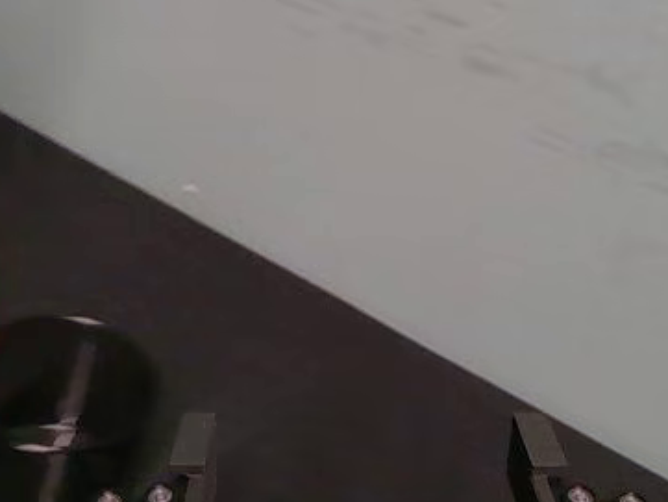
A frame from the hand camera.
nearer the camera, point (x=587, y=202) or point (x=167, y=210) ... Point (x=587, y=202).
depth reading for point (x=50, y=217) ... 43.7 centimetres.
point (x=509, y=338) z distance from camera ... 45.3 centimetres.
distance camera to point (x=633, y=486) ... 42.2 centimetres.
d(point (x=167, y=210), point (x=633, y=486)) ... 33.4 centimetres.
point (x=259, y=56) observed depth ... 44.6 centimetres.
depth of point (x=322, y=332) ... 43.6 centimetres.
